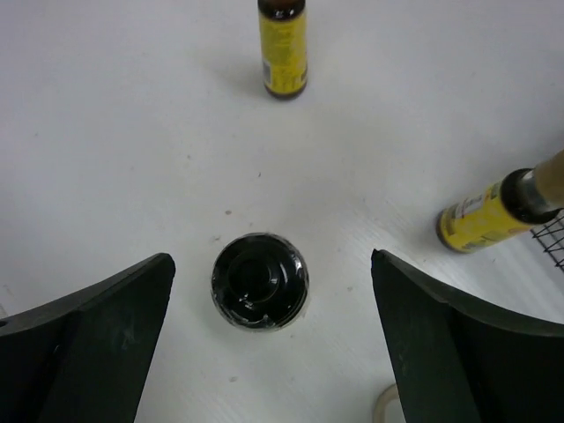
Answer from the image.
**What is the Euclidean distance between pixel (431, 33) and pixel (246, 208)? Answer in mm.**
268 mm

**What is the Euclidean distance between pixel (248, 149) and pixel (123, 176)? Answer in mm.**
123 mm

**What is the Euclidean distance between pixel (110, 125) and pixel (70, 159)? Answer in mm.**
51 mm

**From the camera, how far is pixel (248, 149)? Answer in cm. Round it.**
The camera is 34 cm from pixel (248, 149).

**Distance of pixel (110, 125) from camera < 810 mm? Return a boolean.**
True

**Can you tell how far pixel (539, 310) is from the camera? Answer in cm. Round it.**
It's about 29 cm away.

